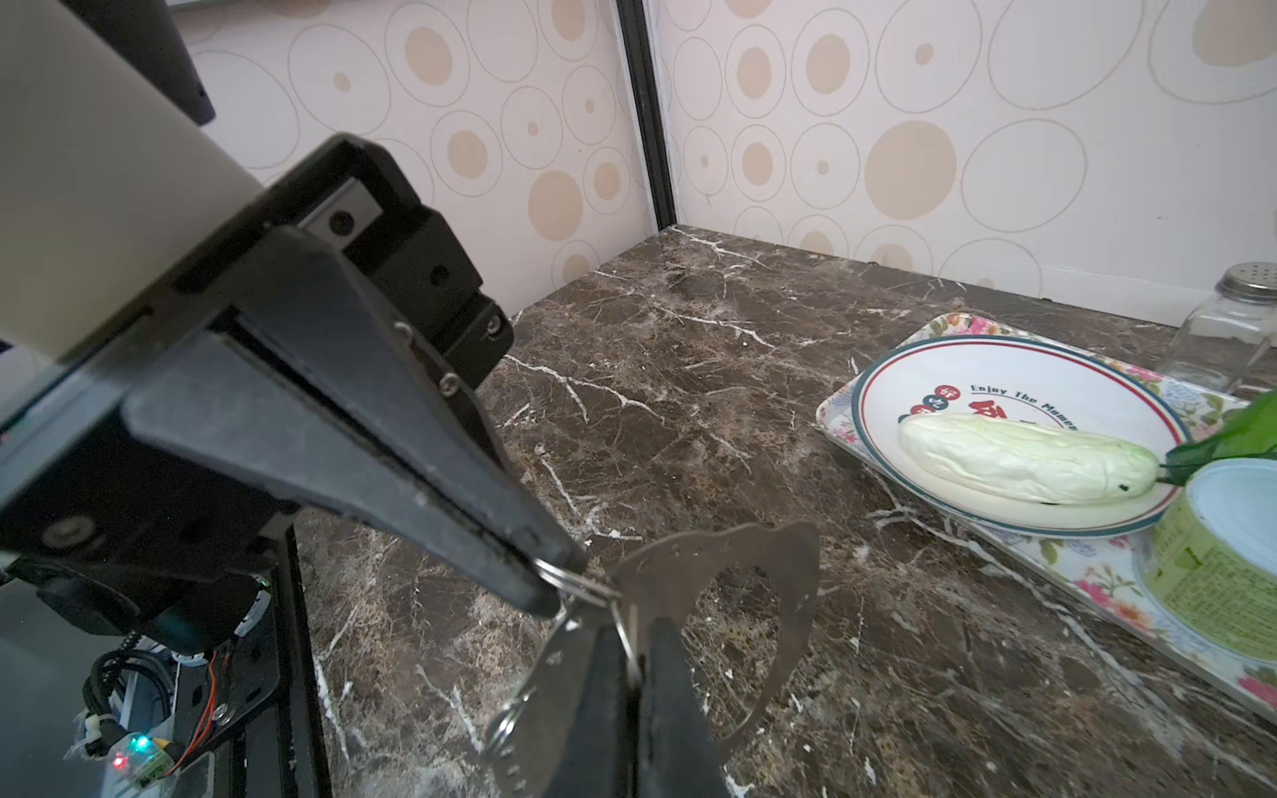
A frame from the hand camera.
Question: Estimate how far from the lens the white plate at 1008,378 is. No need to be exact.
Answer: 37 cm

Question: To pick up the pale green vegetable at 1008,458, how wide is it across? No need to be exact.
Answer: 5 cm

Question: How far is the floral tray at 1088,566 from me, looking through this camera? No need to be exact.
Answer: 27 cm

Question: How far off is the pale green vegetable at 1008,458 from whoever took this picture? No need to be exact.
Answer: 28 cm

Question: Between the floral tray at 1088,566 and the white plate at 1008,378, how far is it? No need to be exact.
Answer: 16 cm

